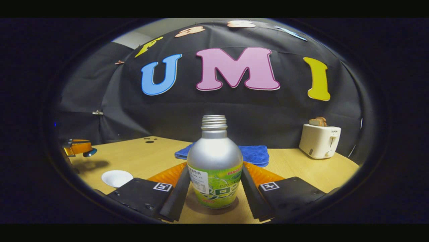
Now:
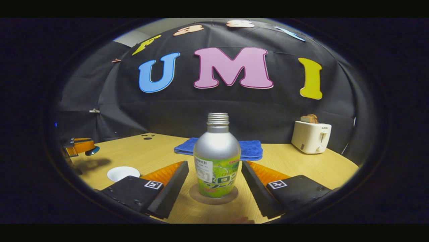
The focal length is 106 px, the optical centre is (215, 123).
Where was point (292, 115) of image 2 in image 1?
[300, 118]
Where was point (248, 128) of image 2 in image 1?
[254, 133]
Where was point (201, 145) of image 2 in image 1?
[195, 153]
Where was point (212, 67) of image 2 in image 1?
[215, 68]
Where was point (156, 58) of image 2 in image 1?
[158, 60]
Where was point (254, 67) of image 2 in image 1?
[259, 68]
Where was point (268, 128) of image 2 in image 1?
[275, 132]
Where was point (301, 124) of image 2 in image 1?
[309, 128]
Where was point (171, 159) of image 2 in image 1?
[171, 163]
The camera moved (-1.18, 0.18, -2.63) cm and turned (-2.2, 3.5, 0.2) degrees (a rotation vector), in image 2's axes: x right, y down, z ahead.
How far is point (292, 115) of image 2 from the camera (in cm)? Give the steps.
Same point in image 1: (300, 118)
Lens distortion: too large to triangulate
Estimated depth ≈ 42.6 cm
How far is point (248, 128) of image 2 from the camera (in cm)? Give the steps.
Same point in image 1: (254, 133)
Lens distortion: small
Corrected for the turn = (254, 133) rotated by (2.2, -3.5, -0.2) degrees = (247, 129)
Shift in x = 247 - 248 = -1 px, too small to triangulate
Estimated depth ≈ 50.6 cm
